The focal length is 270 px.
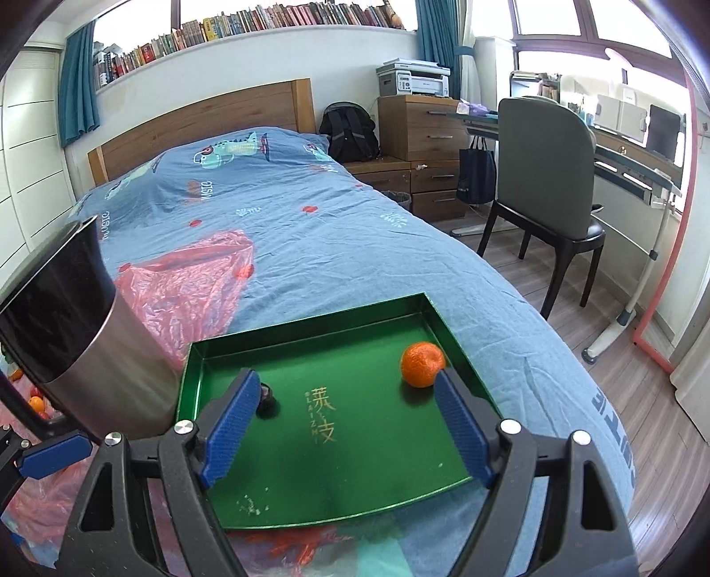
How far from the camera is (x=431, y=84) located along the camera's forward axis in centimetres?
126.9

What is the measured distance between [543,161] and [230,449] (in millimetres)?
1008

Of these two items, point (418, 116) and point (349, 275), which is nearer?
point (349, 275)

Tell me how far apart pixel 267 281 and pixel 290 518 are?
34.4 cm

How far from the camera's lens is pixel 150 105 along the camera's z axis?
3.439 ft

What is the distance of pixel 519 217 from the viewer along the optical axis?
2.707ft

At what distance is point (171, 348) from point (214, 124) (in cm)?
156.5

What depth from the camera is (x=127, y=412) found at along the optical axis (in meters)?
0.169

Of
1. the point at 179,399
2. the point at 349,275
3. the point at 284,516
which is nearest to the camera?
the point at 284,516

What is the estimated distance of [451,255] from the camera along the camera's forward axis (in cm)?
44.5

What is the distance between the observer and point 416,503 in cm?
17.2

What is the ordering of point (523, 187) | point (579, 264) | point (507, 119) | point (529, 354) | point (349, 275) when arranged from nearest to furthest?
point (529, 354), point (349, 275), point (507, 119), point (523, 187), point (579, 264)

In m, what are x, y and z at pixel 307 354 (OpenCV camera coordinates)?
(-0.046, 0.065, 0.311)

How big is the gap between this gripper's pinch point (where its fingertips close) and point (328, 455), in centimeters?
13.7

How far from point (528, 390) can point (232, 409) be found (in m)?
0.274

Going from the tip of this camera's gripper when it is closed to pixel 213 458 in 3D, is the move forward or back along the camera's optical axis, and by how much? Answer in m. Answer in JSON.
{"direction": "back", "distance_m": 0.063}

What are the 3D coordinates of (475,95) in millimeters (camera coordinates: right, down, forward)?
(895, -1408, 1347)

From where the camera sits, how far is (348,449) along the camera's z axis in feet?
0.721

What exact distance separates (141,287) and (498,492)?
0.608 meters

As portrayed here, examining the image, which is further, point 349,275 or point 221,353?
point 349,275

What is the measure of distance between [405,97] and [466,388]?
5.373 feet

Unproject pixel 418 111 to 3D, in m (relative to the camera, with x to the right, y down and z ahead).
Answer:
(0.413, -1.075, 1.270)

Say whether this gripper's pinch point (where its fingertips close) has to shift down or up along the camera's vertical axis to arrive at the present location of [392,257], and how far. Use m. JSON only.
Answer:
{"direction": "up", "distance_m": 0.105}

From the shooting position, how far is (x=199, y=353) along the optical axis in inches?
12.06

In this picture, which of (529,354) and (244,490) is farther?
(529,354)

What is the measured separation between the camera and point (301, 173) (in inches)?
40.95

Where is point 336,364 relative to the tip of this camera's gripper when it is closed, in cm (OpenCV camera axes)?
(-1.2, 3.7, 16.8)
